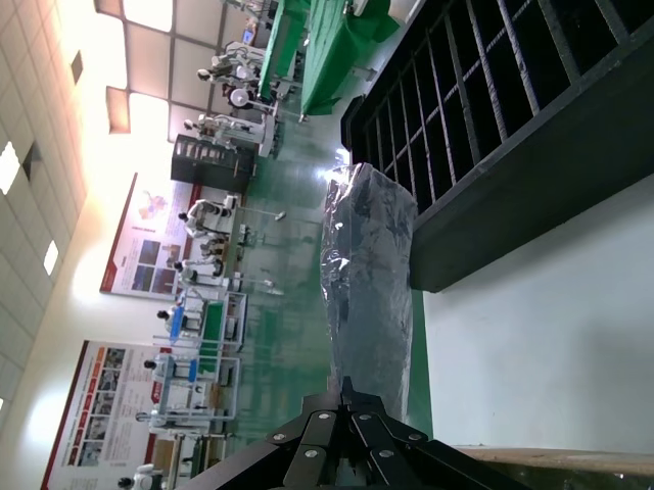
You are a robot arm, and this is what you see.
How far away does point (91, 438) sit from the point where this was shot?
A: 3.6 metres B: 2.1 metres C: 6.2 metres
C: 6.2 metres
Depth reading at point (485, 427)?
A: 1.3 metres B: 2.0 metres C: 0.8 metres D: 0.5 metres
D: 0.5 metres
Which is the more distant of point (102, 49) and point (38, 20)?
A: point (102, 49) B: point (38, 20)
A: point (102, 49)
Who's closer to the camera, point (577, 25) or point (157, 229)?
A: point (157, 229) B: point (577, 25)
B: point (577, 25)
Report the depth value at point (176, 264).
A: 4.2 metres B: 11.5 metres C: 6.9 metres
C: 6.9 metres
